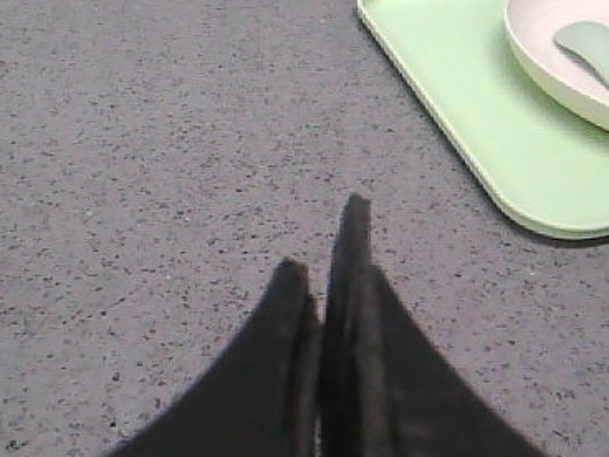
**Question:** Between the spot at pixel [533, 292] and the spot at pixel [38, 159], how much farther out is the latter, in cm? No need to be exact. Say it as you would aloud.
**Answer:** Six centimetres.

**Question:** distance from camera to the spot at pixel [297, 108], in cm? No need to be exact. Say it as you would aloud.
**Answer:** Forty-five centimetres.

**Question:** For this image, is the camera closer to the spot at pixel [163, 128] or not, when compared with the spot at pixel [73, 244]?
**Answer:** No.

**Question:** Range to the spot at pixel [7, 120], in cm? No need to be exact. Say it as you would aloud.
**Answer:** Forty-three centimetres.

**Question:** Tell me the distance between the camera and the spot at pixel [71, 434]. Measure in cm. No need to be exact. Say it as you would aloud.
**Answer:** Twenty-nine centimetres.

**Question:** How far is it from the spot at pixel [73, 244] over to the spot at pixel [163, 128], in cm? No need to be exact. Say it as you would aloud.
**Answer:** Nine centimetres.

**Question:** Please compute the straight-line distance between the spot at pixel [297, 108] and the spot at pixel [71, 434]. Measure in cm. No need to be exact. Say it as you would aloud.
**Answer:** Twenty-two centimetres.

